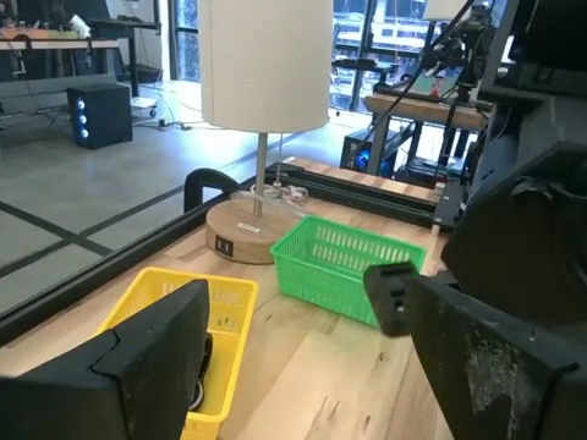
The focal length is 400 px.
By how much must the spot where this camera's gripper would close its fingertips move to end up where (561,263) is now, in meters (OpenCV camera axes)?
(0.091, -0.004, 0.036)

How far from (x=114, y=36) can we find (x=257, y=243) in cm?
422.6

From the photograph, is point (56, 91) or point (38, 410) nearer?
point (38, 410)

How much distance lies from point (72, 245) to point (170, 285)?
1.946 meters

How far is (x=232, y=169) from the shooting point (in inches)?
127.13

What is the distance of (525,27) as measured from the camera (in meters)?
0.183

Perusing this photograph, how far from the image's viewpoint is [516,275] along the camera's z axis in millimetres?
155

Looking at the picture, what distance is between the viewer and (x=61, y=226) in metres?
2.155

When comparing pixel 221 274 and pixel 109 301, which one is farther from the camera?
pixel 221 274

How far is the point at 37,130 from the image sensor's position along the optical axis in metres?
3.612

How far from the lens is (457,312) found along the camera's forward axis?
0.271ft

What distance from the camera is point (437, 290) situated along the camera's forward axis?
0.313ft

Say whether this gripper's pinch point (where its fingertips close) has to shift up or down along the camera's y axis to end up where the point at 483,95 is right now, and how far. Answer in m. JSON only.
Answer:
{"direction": "up", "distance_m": 0.075}

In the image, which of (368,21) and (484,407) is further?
(368,21)

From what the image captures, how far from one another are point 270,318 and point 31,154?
347.6 cm

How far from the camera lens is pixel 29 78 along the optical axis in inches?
125.41

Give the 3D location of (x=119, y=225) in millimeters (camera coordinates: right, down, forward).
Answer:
(-1008, 32, 2241)

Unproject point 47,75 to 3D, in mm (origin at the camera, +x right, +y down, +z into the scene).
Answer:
(-2144, -1261, 3332)

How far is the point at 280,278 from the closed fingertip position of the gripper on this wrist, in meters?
0.336

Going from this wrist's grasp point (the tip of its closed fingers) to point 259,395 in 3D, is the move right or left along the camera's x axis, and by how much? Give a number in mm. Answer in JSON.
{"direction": "left", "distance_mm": 33}

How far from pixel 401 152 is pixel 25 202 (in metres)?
2.543

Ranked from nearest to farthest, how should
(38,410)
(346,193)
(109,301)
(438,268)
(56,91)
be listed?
(38,410)
(109,301)
(438,268)
(346,193)
(56,91)

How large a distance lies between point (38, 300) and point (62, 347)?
6.2 centimetres

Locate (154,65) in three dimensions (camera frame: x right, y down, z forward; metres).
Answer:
(-1.679, -1.868, 4.709)

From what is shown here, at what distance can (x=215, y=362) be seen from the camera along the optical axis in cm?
34.9

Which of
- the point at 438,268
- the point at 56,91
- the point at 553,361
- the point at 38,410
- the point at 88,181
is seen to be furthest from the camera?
the point at 56,91

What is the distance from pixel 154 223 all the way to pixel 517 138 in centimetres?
233.8
